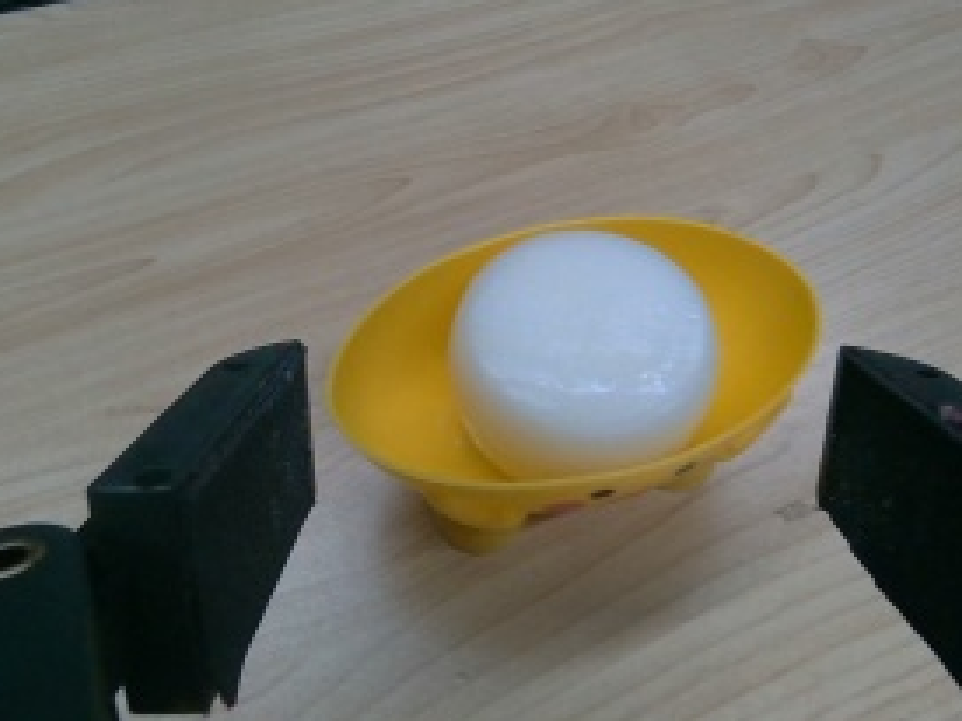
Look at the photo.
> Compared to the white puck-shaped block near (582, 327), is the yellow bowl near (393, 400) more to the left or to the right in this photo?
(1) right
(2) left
(2) left
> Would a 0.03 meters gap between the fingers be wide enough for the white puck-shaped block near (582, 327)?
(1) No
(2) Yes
(1) No
